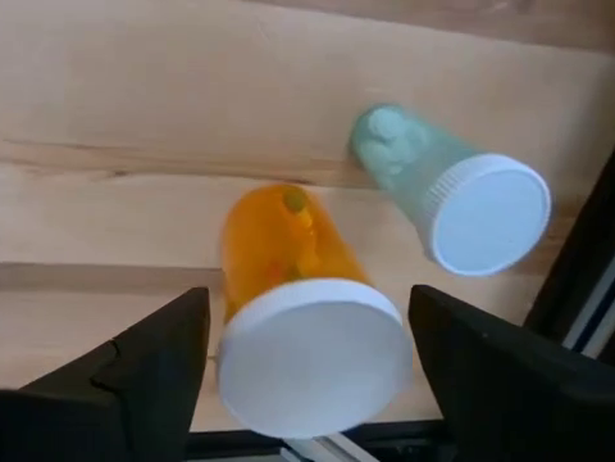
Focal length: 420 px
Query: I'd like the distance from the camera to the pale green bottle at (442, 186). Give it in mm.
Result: 84mm.
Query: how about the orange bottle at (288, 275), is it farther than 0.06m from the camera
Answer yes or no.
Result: yes
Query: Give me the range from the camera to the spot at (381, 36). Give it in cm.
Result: Estimated at 12cm.
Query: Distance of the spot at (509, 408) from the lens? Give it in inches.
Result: Roughly 3in from the viewpoint.
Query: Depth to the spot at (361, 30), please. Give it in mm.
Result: The camera is 122mm from the spot at (361, 30).
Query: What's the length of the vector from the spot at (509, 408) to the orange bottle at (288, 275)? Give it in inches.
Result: 2in
